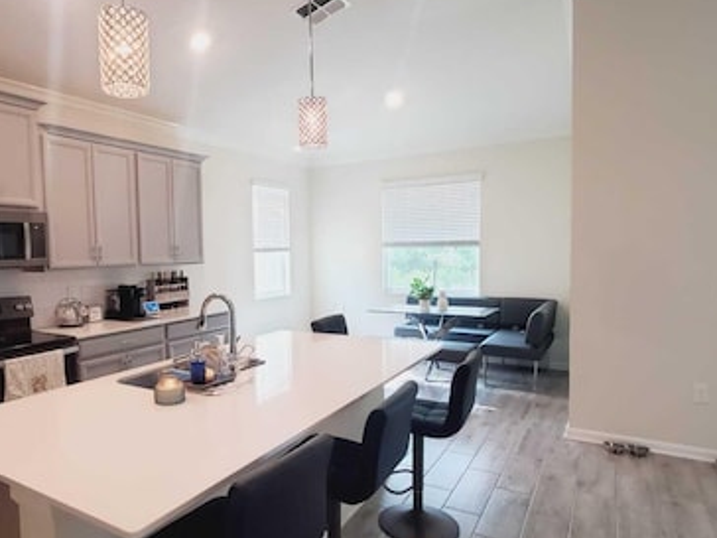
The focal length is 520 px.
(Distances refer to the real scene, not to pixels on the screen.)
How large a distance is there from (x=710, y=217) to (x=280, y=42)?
120 inches

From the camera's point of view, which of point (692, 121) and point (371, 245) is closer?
point (692, 121)

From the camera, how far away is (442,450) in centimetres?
367

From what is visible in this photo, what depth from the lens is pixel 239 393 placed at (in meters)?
1.98

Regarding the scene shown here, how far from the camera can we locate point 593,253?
382cm

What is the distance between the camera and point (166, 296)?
4.53 meters

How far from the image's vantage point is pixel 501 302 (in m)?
6.13

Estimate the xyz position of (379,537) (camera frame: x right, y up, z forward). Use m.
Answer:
(0.08, -1.29, 2.56)

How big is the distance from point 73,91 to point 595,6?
3.78m

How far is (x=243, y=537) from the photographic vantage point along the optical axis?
1.18 metres

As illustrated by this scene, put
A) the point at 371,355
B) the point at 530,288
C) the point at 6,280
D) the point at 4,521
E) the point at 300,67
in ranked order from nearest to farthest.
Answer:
the point at 4,521 < the point at 371,355 < the point at 6,280 < the point at 300,67 < the point at 530,288

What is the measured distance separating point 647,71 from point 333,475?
322 centimetres

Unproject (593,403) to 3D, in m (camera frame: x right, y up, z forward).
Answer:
(1.55, -0.91, 3.87)

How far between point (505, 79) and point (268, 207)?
9.84ft

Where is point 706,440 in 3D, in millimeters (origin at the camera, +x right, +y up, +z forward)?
(2107, -1067, 3666)

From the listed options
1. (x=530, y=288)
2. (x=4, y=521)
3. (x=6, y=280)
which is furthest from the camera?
(x=530, y=288)

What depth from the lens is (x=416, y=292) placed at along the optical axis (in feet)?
18.5

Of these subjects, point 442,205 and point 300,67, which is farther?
point 442,205

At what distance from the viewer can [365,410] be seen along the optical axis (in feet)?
9.39

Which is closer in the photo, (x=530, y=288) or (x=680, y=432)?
(x=680, y=432)

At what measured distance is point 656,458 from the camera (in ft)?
12.0

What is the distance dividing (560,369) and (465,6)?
394cm

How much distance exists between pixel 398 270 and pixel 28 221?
4.62 metres
